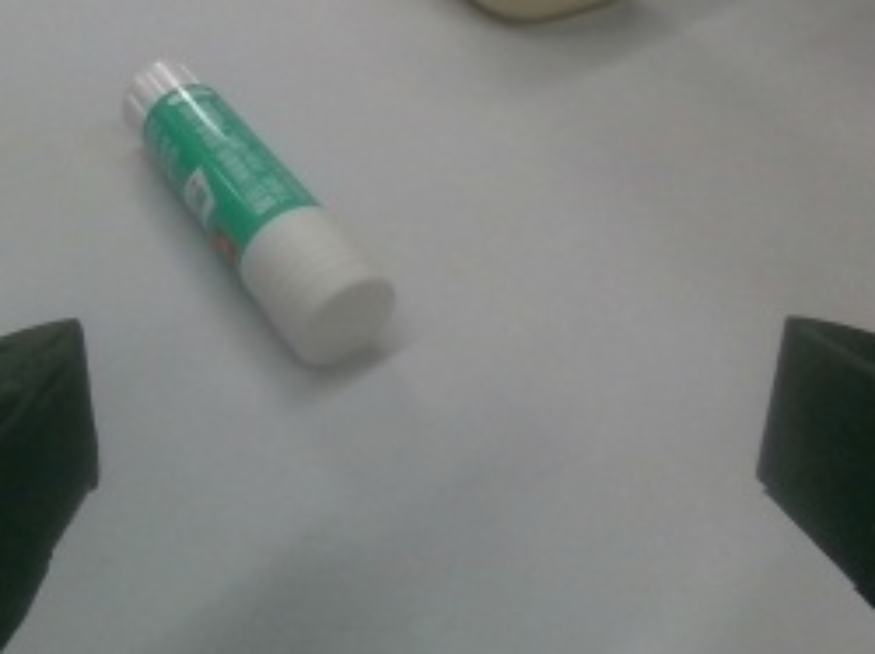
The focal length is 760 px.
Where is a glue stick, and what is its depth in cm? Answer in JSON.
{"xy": [320, 292], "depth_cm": 15.8}
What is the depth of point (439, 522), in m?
0.151
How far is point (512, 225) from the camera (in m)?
0.212
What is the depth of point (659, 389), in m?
0.177
